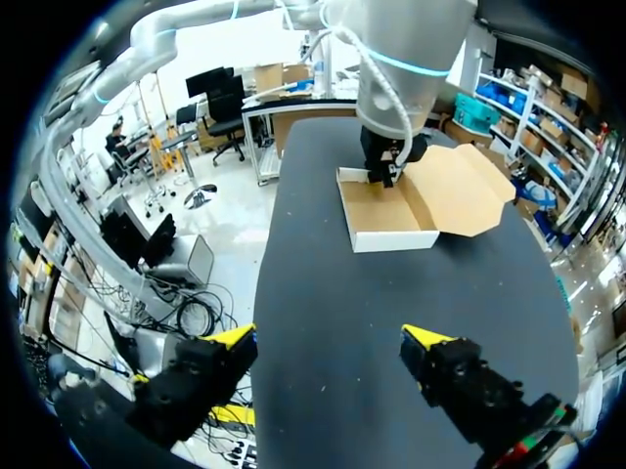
### How far is the surface at (443, 291) from me, looking through this camera?
~27.6cm

### How far is the surface at (328, 280) from me, looking through this camera?
~29.2cm

### How far is the surface at (370, 285) from me, looking through this camera?
~28.6cm

